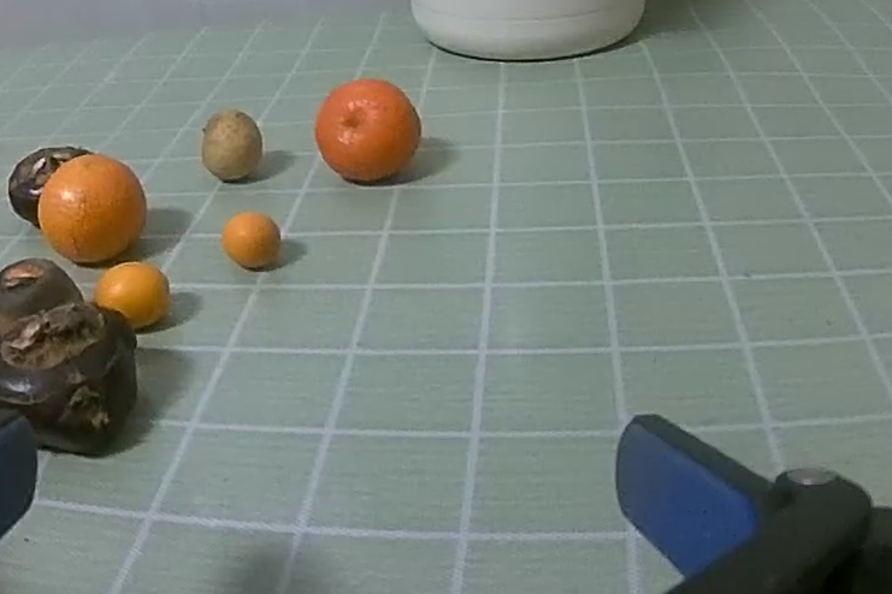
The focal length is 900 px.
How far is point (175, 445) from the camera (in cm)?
21.7
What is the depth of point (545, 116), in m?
0.364
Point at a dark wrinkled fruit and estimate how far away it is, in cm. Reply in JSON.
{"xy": [66, 367], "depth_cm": 21.3}
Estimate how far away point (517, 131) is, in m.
0.355
